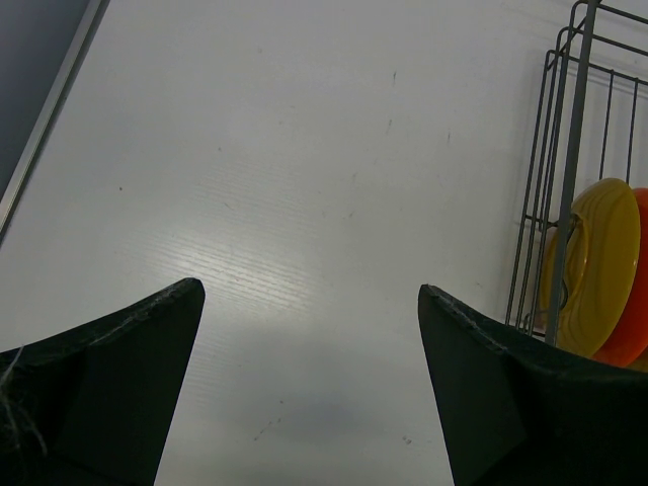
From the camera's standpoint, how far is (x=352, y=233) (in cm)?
38.0

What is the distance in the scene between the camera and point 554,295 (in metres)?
0.29

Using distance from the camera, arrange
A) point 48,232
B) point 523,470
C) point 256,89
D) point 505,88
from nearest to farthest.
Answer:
point 523,470 → point 48,232 → point 256,89 → point 505,88

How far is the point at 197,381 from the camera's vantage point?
342mm

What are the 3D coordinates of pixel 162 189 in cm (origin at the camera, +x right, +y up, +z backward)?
(-14.9, 5.3, -36.6)

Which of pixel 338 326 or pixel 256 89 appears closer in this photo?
pixel 338 326

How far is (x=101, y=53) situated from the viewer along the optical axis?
38.2 cm

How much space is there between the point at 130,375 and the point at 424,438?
0.33m

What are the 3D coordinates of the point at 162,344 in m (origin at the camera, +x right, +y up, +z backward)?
(-0.048, -0.029, -0.117)

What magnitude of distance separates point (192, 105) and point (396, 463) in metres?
0.38

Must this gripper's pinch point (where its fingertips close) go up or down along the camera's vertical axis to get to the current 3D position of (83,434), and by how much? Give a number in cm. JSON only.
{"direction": "down", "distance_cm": 2.1}

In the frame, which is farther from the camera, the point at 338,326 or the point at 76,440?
the point at 338,326

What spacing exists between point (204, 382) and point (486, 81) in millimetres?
415

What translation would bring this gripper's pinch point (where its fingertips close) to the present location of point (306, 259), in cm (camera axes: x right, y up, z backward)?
(-1.1, 0.5, -22.1)

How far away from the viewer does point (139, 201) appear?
0.36 m

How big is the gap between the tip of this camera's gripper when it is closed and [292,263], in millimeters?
220

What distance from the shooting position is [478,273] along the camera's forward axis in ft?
1.27

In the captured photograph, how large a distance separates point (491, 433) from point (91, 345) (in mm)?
87

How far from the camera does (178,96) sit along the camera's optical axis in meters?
0.38

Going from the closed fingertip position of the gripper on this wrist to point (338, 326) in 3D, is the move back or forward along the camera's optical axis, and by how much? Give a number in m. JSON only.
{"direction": "forward", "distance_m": 0.214}

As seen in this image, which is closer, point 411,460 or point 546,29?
point 411,460

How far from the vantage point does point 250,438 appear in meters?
0.34

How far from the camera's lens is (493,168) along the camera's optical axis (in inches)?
16.12

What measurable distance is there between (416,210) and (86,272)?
1.012 ft

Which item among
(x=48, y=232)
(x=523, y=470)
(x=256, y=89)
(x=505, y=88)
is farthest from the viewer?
(x=505, y=88)

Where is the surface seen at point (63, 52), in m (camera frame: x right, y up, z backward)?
(-0.253, 0.189, -0.381)

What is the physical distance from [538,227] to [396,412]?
9.14 inches
